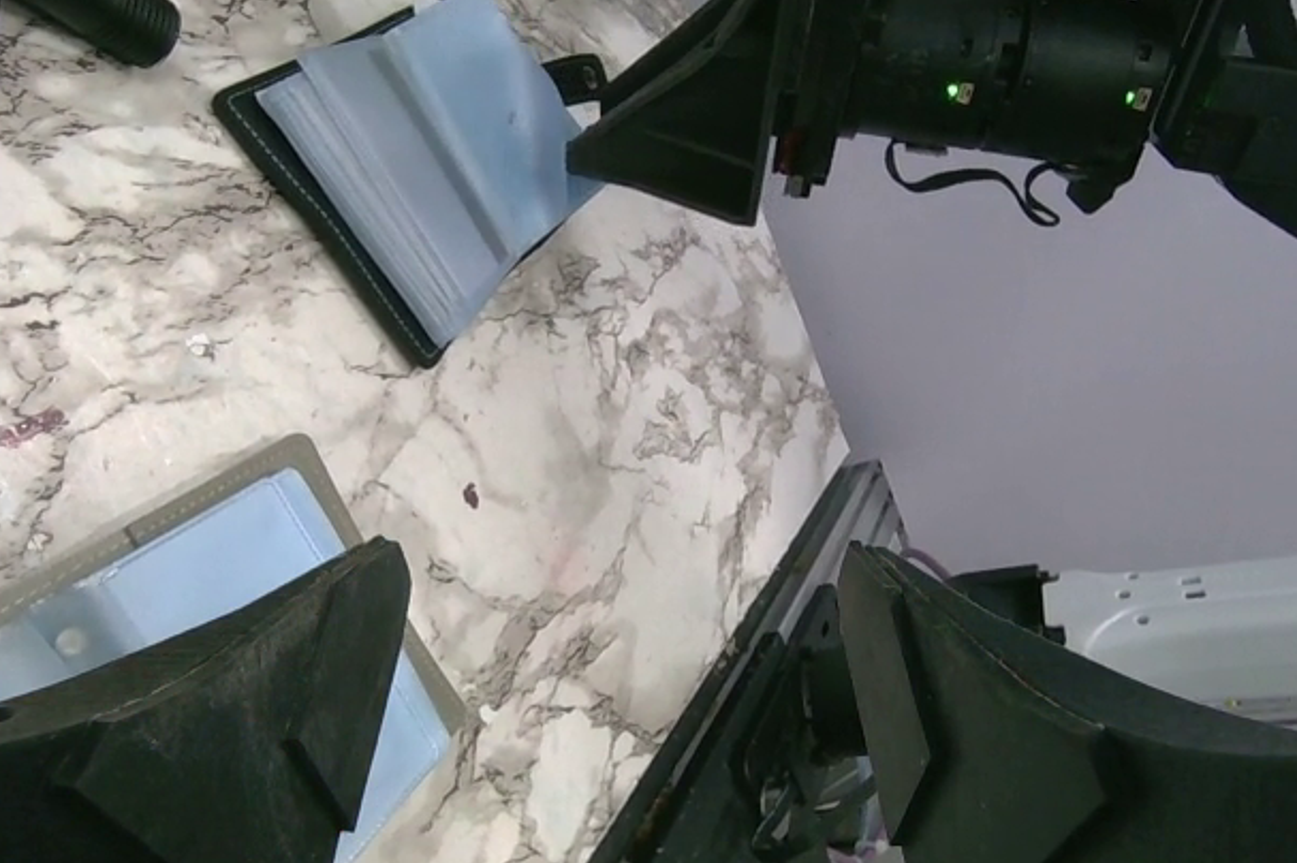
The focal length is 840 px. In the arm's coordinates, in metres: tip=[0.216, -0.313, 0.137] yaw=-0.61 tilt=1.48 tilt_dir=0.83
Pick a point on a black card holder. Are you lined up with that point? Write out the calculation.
Black card holder: pixel (577, 75)
Spot straight below the gripper: (214, 675)
Gap right in the image ≈ 0.068 m
Gap up in the image ≈ 0.292 m
Image right, in the arm's axes = (cos(yaw), sin(yaw)) = (cos(-0.61), sin(-0.61)) = (0.820, -0.573)
Image up, in the arm's axes = (-sin(yaw), cos(yaw)) = (0.573, 0.820)
Move = gap right · image right + gap up · image up = 0.068 · (0.820, -0.573) + 0.292 · (0.573, 0.820) = (0.223, 0.200) m
New position = tip + move = (0.216, -0.313) + (0.223, 0.200) = (0.439, -0.113) m
Distance to move = √(0.223² + 0.200²) = 0.300 m
Lined up (within 0.02 m)? 0.300 ≥ 0.02, so no
